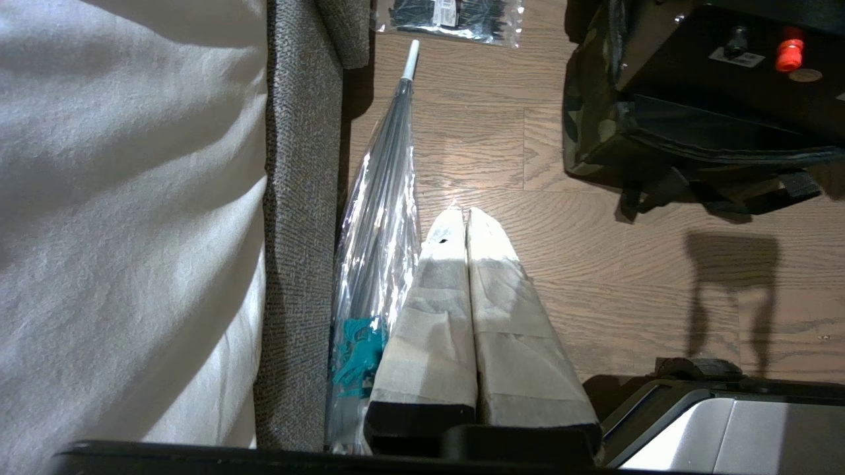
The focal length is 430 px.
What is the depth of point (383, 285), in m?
0.552
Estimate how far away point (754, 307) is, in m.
0.609
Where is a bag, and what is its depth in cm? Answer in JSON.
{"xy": [673, 149], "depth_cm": 47.5}
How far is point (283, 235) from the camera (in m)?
0.342
